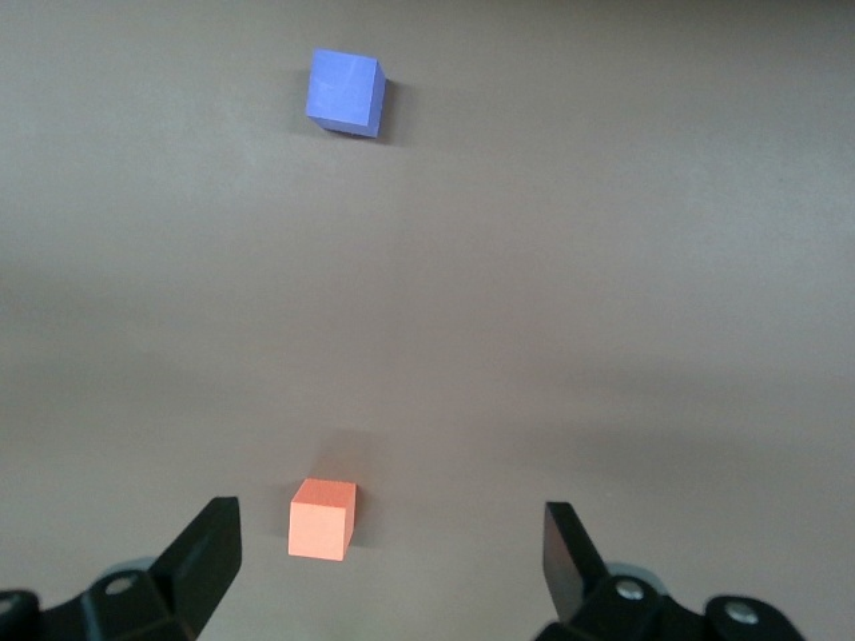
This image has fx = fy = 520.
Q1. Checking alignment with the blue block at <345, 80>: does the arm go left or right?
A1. Left, I think.

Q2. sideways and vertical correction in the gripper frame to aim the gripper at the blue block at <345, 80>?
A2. You'd move 6.5cm to the left and 24.5cm up.

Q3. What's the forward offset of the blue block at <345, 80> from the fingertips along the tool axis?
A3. Still 34.2cm.

